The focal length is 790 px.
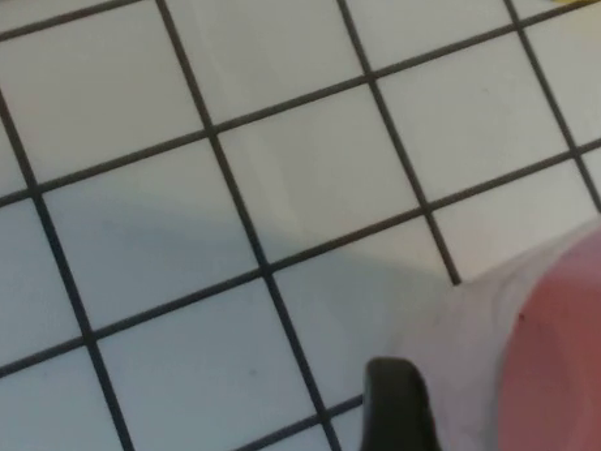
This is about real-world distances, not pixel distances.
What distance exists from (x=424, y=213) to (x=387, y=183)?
1.5cm

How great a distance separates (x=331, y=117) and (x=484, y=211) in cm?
5.9

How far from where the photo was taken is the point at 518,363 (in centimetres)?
25.3

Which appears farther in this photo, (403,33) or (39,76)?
(403,33)

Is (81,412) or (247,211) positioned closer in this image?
(81,412)

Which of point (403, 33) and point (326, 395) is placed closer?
point (326, 395)

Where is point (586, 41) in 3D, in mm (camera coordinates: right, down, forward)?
(100, -65, 284)

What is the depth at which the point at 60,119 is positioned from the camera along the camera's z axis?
0.806ft

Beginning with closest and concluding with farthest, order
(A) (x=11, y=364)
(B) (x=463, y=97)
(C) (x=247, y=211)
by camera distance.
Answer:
(A) (x=11, y=364) < (C) (x=247, y=211) < (B) (x=463, y=97)

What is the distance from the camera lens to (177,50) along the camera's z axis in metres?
0.256

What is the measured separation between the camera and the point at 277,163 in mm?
255

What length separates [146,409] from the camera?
0.233 meters

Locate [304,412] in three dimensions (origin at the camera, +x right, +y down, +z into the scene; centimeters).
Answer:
(0.1, 5.7, 24.1)

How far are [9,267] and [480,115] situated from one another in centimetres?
16.0

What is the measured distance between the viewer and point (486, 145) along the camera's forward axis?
0.270m

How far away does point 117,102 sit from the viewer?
25.0 cm

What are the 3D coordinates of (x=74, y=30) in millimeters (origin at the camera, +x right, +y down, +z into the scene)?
(-72, -63, 252)

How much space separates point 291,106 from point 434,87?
0.165ft

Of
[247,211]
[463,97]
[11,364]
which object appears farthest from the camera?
[463,97]

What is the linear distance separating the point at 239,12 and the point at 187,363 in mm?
116

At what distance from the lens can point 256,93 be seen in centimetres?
25.9

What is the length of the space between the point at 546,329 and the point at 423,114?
8.0cm

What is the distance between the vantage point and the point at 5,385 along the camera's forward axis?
0.746 ft
